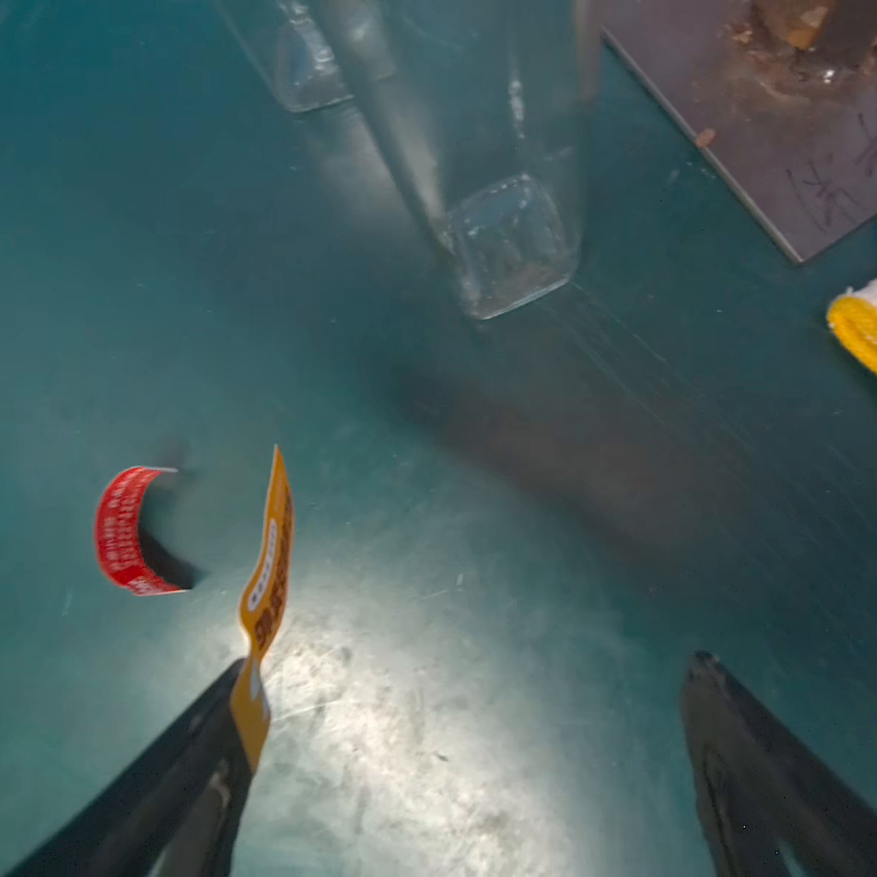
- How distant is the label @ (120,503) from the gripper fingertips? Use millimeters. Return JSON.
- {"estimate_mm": 191}
